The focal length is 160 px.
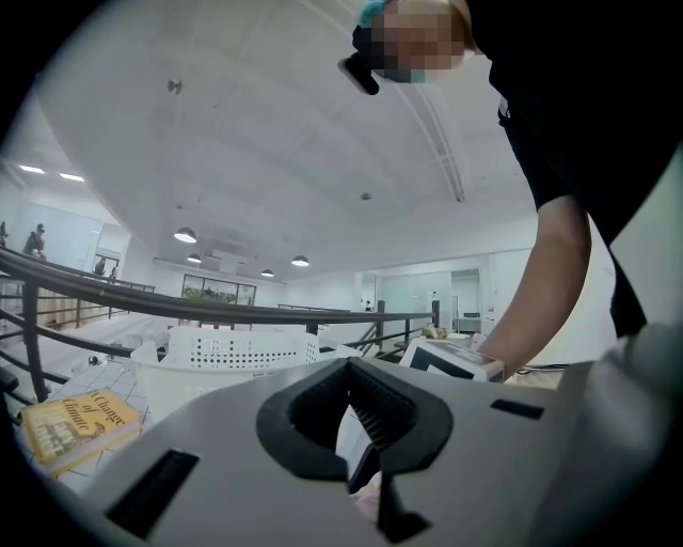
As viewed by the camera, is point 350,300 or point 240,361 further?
point 350,300

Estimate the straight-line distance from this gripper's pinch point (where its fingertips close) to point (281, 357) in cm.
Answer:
38.3

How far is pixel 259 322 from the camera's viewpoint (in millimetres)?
672

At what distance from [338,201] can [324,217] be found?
81.0 cm

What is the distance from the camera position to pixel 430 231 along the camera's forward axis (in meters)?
3.360

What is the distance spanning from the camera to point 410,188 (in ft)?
10.203

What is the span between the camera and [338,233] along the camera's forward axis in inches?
205.93

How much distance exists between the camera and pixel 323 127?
1.954m

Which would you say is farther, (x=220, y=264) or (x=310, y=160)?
(x=220, y=264)

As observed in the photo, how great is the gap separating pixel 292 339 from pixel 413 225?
394.8 centimetres

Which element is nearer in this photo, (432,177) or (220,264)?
(432,177)

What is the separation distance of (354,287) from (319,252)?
6.198 feet

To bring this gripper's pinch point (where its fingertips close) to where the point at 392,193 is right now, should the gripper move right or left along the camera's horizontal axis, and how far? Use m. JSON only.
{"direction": "right", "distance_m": 1.061}

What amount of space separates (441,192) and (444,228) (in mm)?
801

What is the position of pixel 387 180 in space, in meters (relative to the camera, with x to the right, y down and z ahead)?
(0.924, -1.951, 2.943)

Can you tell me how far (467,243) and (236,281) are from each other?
7611mm

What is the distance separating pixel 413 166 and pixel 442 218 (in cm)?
136.8

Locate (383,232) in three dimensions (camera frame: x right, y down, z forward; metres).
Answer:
(1.096, -1.156, 4.152)

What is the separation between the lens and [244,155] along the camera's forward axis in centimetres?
236.9

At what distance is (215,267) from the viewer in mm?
5519

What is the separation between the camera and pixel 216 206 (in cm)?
367.5

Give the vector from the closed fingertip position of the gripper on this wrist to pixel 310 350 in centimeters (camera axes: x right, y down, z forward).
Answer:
(-9.7, 15.2, 30.1)

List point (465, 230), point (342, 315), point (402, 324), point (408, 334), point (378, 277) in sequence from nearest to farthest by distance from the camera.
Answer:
point (342, 315), point (408, 334), point (465, 230), point (402, 324), point (378, 277)

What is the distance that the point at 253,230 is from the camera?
16.397 feet

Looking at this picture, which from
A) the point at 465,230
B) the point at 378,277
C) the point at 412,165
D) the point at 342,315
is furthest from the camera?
the point at 378,277

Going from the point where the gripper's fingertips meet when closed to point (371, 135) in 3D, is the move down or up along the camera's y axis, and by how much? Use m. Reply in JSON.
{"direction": "up", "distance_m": 2.259}

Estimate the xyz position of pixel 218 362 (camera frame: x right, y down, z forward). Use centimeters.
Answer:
(-30.1, 21.1, 30.5)
